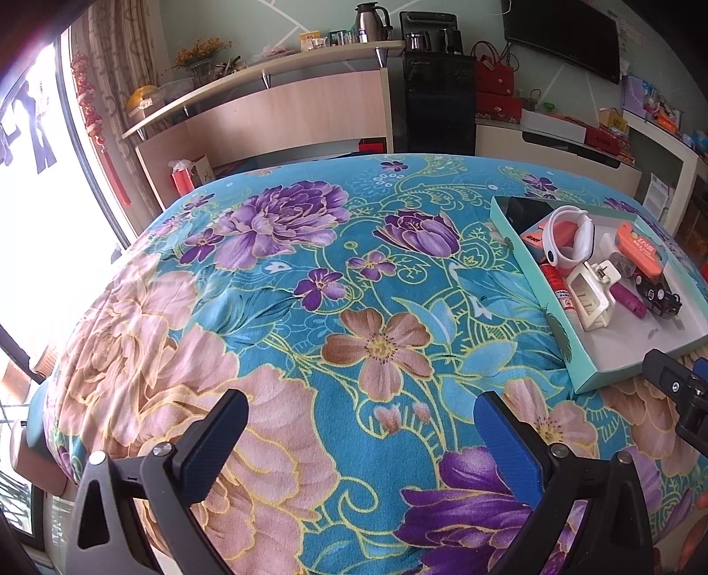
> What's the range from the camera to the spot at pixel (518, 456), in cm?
6.7 centimetres
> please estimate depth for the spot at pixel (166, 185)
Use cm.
108.9 centimetres
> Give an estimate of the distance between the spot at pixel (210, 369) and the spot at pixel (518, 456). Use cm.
20.9 centimetres
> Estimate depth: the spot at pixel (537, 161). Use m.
1.067 metres
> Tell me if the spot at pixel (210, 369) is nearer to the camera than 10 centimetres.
nope
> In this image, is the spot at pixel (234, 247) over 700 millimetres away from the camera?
nope
